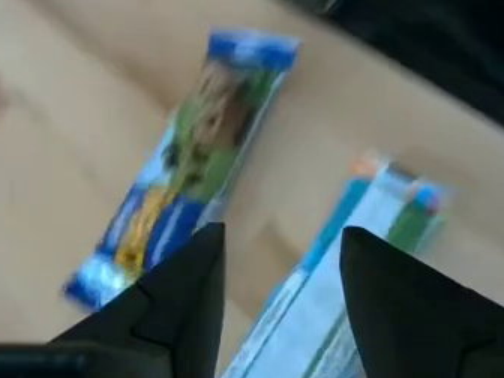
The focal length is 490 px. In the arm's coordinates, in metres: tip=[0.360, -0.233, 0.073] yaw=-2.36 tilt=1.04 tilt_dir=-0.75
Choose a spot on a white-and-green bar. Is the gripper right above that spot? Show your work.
White-and-green bar: at (306, 320)
Spot straight below the gripper: (293, 331)
Error right in the image ≈ 0.004 m
Error up in the image ≈ 0.003 m
Image right, in the arm's axes = (cos(yaw), sin(yaw)) = (cos(-2.36), sin(-2.36)) = (-0.710, -0.704)
Image up, in the arm's axes = (-sin(yaw), cos(yaw)) = (0.704, -0.710)
Move = error right × image right + error up × image up = 0.004 × (-0.710, -0.704) + 0.003 × (0.704, -0.710) = (-0.001, -0.005) m
Goal = tip + move = (0.360, -0.233) + (-0.001, -0.005) = (0.359, -0.238) m
Length of the move = √((-0.001)² + (-0.005)²) = 0.005 m
Lined up (within 0.02 m)? 0.005 < 0.02, so yes
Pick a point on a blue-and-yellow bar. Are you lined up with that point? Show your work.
Blue-and-yellow bar: at (192, 162)
Spot straight below the gripper: (293, 331)
Error right in the image ≈ -0.034 m
Error up in the image ≈ 0.064 m
Image right, in the arm's axes = (cos(yaw), sin(yaw)) = (cos(-2.36), sin(-2.36)) = (-0.710, -0.704)
Image up, in the arm's axes = (-sin(yaw), cos(yaw)) = (0.704, -0.710)
Move = error right × image right + error up × image up = -0.034 × (-0.710, -0.704) + 0.064 × (0.704, -0.710) = (0.069, -0.022) m
Goal = tip + move = (0.360, -0.233) + (0.069, -0.022) = (0.429, -0.255) m
Length of the move = √(0.069² + (-0.022)²) = 0.072 m
Lined up (within 0.02 m)? 0.072 ≥ 0.02, so no
